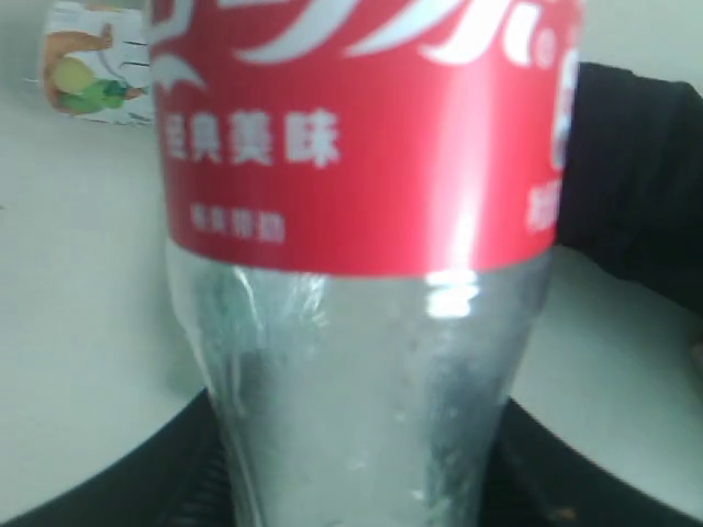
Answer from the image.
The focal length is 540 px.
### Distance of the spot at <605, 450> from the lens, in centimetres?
Estimated at 36.5 cm.

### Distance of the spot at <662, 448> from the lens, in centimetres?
Estimated at 36.7 cm.

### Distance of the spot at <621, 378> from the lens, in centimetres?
Estimated at 37.1 cm.

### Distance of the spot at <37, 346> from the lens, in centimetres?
Estimated at 34.5 cm.

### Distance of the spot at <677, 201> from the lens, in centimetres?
Estimated at 28.0 cm.

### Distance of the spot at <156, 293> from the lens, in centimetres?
Estimated at 35.3 cm.

